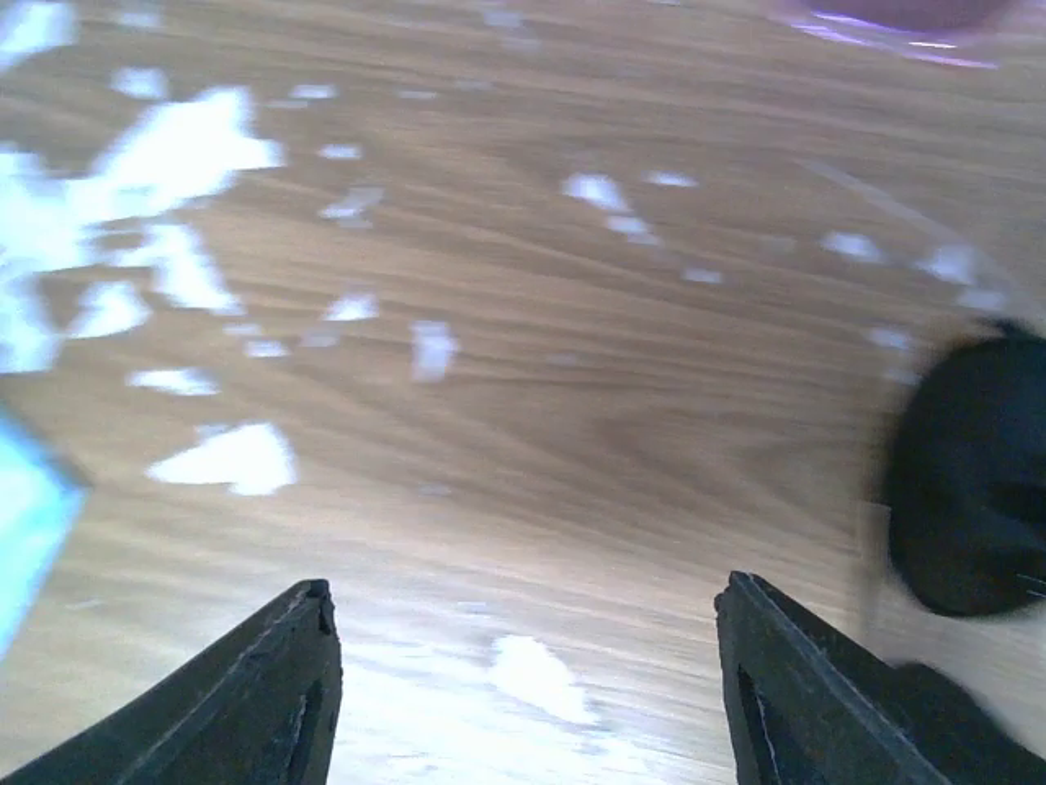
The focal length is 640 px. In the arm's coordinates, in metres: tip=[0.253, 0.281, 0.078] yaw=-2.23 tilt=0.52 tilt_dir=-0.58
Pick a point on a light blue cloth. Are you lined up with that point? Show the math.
Light blue cloth: at (41, 494)
Where the gripper would land: (542, 541)
Error right in the picture ≈ -0.133 m
Error up in the picture ≈ 0.013 m
Picture right, in the arm's axes = (cos(yaw), sin(yaw)) = (cos(-2.23), sin(-2.23)) = (-0.612, -0.790)
Picture up, in the arm's axes = (-sin(yaw), cos(yaw)) = (0.790, -0.612)
Move = error right · picture right + error up · picture up = -0.133 · (-0.612, -0.790) + 0.013 · (0.790, -0.612) = (0.092, 0.097) m
Target = tip + move = (0.253, 0.281) + (0.092, 0.097) = (0.345, 0.378) m
Distance to move = √(0.092² + 0.097²) = 0.134 m
Lined up (within 0.02 m)? 0.134 ≥ 0.02, so no
